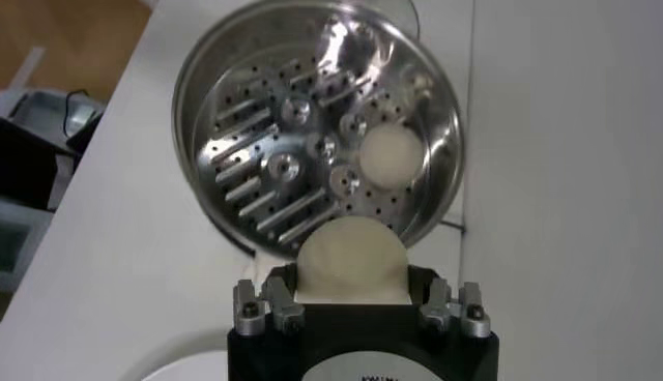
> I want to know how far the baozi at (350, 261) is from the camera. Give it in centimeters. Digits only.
21.6
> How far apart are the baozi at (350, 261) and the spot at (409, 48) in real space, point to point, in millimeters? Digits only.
282
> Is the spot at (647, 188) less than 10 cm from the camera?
Nope
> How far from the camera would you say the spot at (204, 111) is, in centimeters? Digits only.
38.0
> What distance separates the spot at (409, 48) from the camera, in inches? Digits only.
15.3
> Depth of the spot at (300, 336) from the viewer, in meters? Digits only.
0.140
